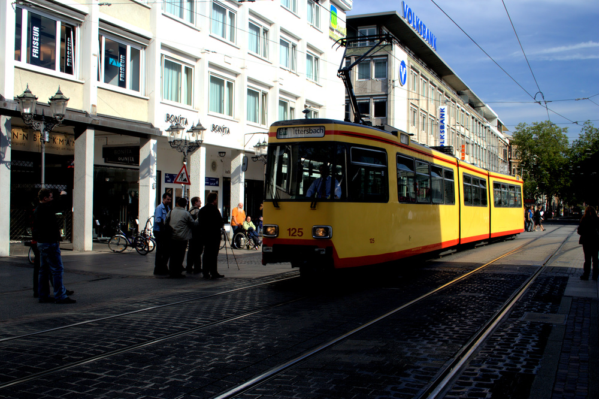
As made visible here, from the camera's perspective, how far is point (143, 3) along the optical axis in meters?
19.4

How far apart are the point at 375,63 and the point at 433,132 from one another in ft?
39.6

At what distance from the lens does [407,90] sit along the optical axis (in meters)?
47.5

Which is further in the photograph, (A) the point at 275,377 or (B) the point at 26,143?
(B) the point at 26,143

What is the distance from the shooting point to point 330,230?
31.5 ft

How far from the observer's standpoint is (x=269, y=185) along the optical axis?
10359 millimetres

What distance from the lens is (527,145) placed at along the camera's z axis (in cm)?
7938

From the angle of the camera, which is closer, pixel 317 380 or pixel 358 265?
pixel 317 380

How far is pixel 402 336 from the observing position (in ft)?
20.8

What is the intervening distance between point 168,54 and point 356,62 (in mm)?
7652

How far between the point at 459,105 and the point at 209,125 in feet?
159

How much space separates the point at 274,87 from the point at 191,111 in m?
6.31

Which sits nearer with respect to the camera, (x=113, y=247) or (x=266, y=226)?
(x=266, y=226)

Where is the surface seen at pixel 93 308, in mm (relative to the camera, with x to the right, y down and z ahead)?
(-3102, 1634, 8250)

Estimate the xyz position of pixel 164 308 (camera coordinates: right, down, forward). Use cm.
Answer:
(-201, 163, 817)

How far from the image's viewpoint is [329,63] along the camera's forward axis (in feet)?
106

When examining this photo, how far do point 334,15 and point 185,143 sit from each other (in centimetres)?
1714

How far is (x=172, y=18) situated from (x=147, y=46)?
168 centimetres

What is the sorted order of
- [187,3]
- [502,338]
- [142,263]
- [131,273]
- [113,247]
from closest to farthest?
1. [502,338]
2. [131,273]
3. [142,263]
4. [113,247]
5. [187,3]

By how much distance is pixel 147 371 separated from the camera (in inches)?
193

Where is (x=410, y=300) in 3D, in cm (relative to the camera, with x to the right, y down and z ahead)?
(180, 163, 888)

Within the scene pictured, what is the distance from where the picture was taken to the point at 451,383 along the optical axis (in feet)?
15.3

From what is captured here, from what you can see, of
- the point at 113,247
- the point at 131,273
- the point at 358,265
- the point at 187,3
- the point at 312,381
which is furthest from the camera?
the point at 187,3
